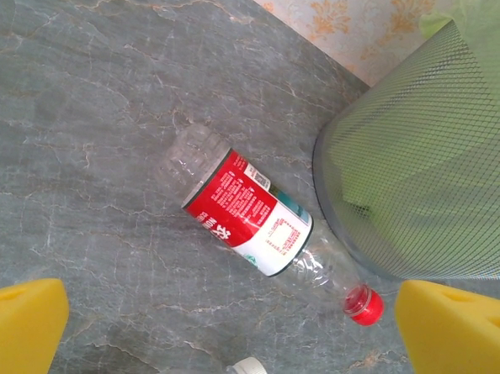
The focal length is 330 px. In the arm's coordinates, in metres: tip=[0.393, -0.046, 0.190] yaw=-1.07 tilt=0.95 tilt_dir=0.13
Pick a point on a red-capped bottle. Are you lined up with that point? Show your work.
Red-capped bottle: pixel (252, 218)
Spot straight below the gripper: (121, 308)
Error right in the picture ≈ 0.078 m
Error up in the picture ≈ 0.062 m
Picture right, in the arm's axes = (cos(yaw), sin(yaw)) = (cos(-1.07), sin(-1.07)) = (0.480, -0.877)
Picture up, in the arm's axes = (-sin(yaw), cos(yaw)) = (0.877, 0.480)
Move = error right * picture right + error up * picture up = 0.078 * (0.480, -0.877) + 0.062 * (0.877, 0.480) = (0.092, -0.039) m
Target = tip + move = (0.393, -0.046) + (0.092, -0.039) = (0.485, -0.085) m
Distance to move = sqrt(0.092^2 + (-0.039)^2) = 0.100 m
Lined up (within 0.02 m)? 0.100 >= 0.02, so no
